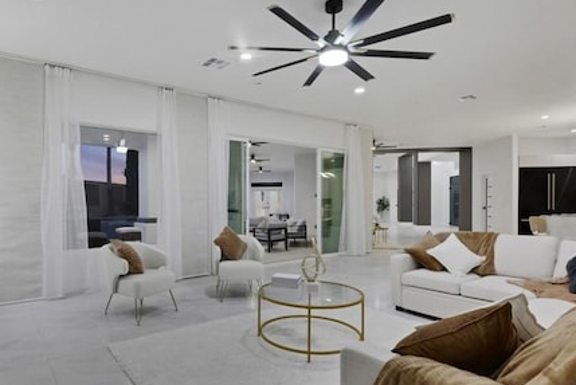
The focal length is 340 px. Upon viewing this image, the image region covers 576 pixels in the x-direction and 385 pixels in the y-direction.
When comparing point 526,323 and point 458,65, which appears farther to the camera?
point 458,65

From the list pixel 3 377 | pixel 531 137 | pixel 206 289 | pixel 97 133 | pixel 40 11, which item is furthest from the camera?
pixel 531 137

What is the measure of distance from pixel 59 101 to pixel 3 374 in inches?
127

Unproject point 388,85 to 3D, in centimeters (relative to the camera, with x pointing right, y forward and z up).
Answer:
(141, 538, 156)

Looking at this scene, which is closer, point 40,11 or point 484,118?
point 40,11

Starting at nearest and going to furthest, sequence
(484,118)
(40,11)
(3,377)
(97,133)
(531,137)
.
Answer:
(3,377)
(40,11)
(97,133)
(484,118)
(531,137)

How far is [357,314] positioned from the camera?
12.3 ft

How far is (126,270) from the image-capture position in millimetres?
3230

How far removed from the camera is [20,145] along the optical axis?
371 centimetres

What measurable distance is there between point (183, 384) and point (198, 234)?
3278 mm

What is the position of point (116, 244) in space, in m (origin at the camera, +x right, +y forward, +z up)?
(-1.85, 3.41, -0.56)

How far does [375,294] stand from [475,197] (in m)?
7.86

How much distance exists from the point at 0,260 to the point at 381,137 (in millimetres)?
8605

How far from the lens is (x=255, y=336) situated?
301cm

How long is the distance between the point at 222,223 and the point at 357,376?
4.25 m

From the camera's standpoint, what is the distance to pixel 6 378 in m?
2.04

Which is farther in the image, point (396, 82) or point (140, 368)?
point (396, 82)

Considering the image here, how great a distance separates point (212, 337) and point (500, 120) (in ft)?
24.9

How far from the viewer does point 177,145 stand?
511cm

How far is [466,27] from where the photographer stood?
3.70 metres

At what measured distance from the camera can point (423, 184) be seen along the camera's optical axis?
47.7 ft

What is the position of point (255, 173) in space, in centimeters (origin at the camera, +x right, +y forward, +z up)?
(-154, 1502, 80)

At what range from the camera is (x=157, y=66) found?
4.22 meters
